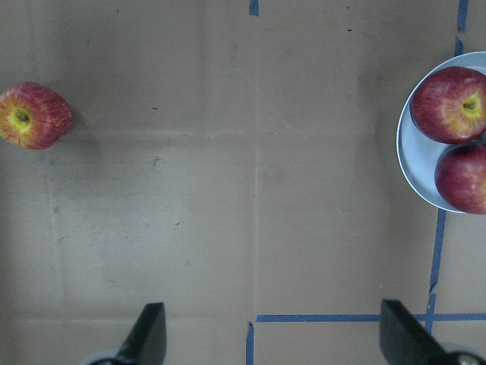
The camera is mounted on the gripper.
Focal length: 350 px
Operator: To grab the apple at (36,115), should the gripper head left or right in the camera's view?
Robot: left
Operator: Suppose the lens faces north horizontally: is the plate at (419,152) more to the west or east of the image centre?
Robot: east
